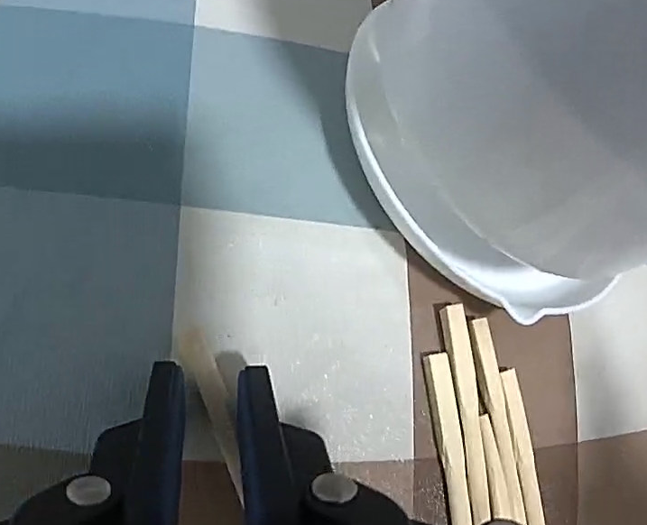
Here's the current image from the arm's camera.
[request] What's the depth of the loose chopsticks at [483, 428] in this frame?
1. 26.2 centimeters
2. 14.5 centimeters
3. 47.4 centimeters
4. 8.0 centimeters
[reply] 2. 14.5 centimeters
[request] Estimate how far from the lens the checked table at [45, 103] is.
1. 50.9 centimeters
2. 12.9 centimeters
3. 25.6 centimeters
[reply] 2. 12.9 centimeters
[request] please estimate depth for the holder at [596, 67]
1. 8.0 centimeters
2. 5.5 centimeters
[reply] 1. 8.0 centimeters
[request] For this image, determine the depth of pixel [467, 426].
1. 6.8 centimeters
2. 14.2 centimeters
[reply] 2. 14.2 centimeters
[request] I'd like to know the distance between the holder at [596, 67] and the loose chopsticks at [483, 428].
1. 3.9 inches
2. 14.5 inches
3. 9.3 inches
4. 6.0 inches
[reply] 1. 3.9 inches
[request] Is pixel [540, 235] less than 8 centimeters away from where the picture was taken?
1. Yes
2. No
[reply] 2. No
